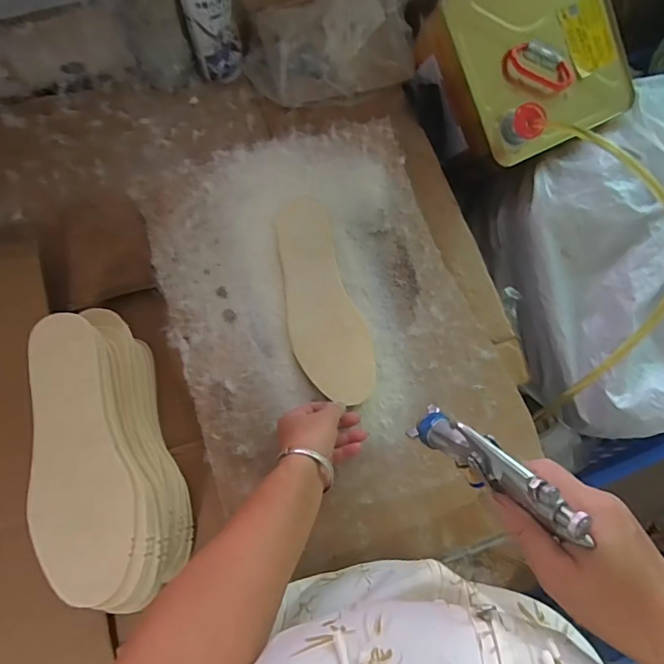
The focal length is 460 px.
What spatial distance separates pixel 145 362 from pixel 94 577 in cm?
22.7

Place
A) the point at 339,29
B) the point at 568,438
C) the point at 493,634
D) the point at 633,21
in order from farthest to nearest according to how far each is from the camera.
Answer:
1. the point at 633,21
2. the point at 568,438
3. the point at 339,29
4. the point at 493,634

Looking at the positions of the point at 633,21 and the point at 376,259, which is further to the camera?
the point at 633,21

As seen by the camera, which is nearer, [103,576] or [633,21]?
[103,576]

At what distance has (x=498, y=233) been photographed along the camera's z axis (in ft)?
2.449

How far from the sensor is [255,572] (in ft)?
1.150

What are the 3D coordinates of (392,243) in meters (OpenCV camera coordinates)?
(0.080, -0.116, 0.607)

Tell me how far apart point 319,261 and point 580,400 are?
0.398 metres

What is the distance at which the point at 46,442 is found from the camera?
0.445m

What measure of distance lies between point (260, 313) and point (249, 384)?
0.293 feet

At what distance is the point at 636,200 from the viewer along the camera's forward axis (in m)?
0.605

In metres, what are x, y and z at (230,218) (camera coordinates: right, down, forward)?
(-0.131, -0.146, 0.596)

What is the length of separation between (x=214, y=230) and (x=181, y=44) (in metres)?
0.284

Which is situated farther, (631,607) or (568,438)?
(568,438)

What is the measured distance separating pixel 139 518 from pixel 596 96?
0.785m

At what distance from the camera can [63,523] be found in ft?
1.409

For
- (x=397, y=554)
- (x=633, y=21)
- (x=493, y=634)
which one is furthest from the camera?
(x=633, y=21)

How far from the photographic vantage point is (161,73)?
0.661 m

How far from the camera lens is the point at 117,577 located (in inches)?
16.54

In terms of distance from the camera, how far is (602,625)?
10.24 inches

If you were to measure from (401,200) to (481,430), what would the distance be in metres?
0.314

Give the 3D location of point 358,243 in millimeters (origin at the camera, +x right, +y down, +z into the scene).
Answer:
(34, -115, 600)

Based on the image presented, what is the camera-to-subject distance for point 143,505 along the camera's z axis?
0.445 metres
